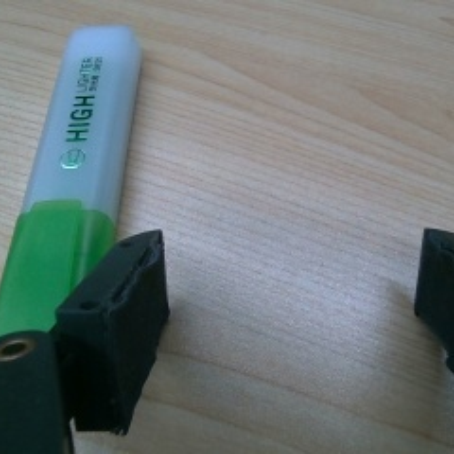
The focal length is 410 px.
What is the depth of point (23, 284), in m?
0.09
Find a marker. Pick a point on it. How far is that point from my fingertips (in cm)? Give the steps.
Where the fingertips would meet: pixel (289, 250), depth ≈ 11.2 cm
Marker: pixel (63, 237), depth ≈ 10.0 cm
Ahead = object depth - fingertip depth = 10.0 - 11.2 = -1.2 cm
Right of the fingertips ≈ -5.6 cm
Down from the fingertips ≈ -0.4 cm
Total distance = √(ahead² + right² + down²) = √((-1.2)² + (-5.6)² + (-0.4)²) = 5.7 cm
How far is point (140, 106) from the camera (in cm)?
14.5
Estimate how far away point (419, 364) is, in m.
0.10
